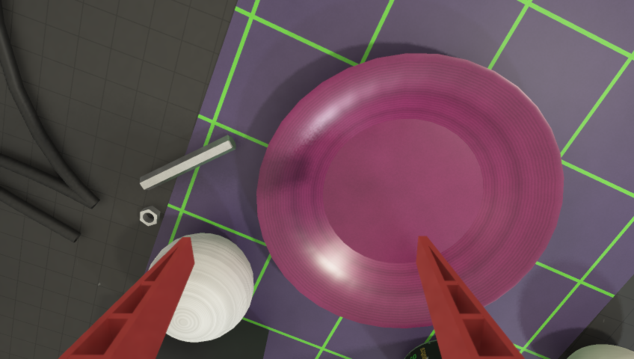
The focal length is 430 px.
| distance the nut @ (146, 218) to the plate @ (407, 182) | 14.9 cm |
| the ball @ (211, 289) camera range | 20.7 cm |
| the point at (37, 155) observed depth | 24.0 cm |
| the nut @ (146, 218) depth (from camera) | 24.9 cm |
